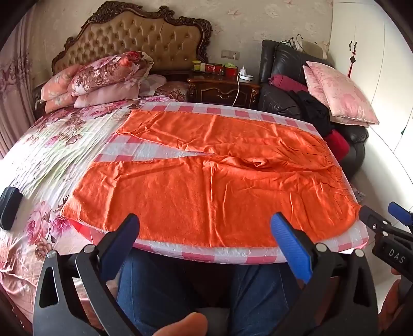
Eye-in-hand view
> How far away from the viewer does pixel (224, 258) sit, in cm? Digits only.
24.1
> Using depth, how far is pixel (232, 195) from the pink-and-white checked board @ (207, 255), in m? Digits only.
0.133
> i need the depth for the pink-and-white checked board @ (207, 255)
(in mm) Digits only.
242
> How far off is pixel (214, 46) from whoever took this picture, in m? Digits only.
1.186
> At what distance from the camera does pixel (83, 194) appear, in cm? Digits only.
29.7
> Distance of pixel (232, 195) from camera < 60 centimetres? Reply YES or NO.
YES.
